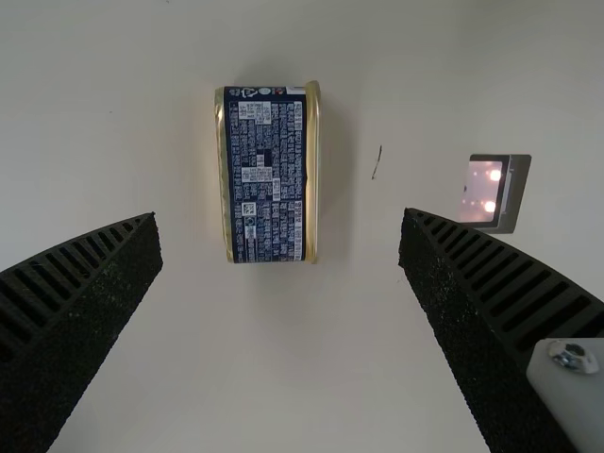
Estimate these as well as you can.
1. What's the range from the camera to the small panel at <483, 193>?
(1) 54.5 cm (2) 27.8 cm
2
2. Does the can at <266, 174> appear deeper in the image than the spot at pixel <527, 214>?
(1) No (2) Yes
1
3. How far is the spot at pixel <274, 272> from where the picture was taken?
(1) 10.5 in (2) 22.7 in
1
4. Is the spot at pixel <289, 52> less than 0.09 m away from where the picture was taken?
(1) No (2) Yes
1
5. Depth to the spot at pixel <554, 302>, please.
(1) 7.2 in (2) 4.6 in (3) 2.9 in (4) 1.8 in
3
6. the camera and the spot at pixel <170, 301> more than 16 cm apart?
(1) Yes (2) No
1
